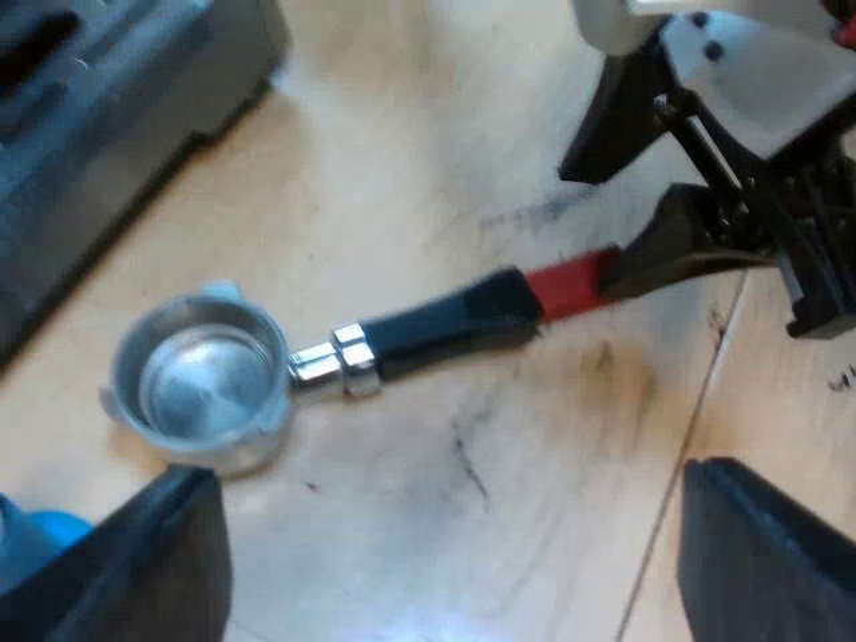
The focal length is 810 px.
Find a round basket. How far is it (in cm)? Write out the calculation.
Position in the image: (201, 387)
Opposite edges: (159, 449), (264, 310)
Span in the image = √((264 − 159)² + (449 − 310)²) = 174 px
Physical span ≈ 5.8 cm
Depth = focal length × physical span ÷ span in the image = 810 × 5.8 ÷ 174 = 27.0 cm
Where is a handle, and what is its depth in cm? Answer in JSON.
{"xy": [442, 321], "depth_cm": 31.2}
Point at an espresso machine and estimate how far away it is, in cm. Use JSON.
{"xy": [94, 121], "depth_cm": 30.7}
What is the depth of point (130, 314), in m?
0.330
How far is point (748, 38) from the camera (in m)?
0.236
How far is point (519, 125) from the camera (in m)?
0.407
